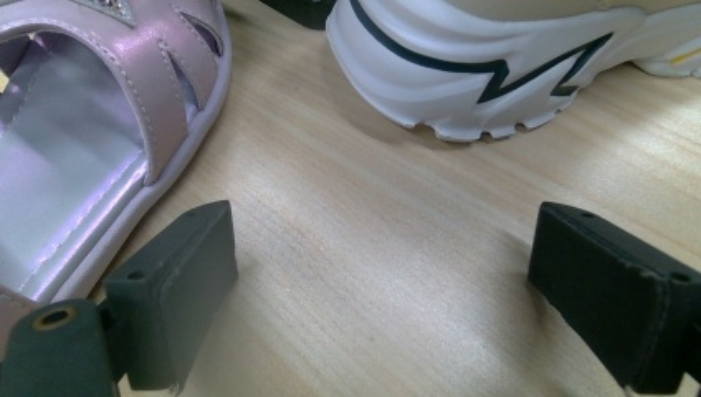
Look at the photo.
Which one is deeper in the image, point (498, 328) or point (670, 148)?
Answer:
point (670, 148)
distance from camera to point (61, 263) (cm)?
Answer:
8.8
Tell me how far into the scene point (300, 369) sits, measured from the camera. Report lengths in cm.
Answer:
8.9
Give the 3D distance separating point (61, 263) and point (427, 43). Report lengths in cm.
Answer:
10.9
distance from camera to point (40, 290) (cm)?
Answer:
8.4
